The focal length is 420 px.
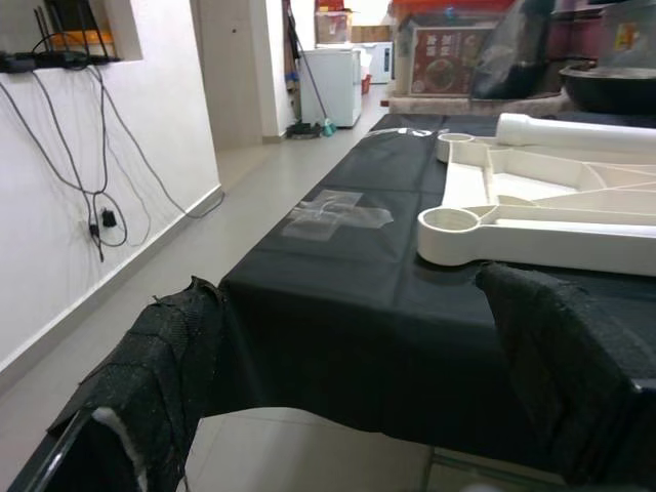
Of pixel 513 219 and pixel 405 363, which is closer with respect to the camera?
pixel 405 363

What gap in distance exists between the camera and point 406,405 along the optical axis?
324 mm

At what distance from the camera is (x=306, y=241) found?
1.368ft

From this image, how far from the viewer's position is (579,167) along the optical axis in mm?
527

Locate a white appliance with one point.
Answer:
(338,72)

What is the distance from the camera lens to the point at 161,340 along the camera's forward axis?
7.3 cm

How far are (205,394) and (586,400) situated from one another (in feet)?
0.232

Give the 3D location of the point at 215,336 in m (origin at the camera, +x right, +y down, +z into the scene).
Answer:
(-0.026, 0.020, 0.095)

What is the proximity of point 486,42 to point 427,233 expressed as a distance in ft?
3.585

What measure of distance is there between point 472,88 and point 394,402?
1.169 meters

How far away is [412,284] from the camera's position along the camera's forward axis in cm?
34.4

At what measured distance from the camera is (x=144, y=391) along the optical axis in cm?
6.5

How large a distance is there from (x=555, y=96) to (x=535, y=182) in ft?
2.673

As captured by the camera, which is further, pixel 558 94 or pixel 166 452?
pixel 558 94

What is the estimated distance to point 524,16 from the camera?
1.186m

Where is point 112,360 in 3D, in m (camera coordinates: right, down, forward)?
(-0.036, 0.019, 0.069)

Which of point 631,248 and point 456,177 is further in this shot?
point 456,177

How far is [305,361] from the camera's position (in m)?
0.344
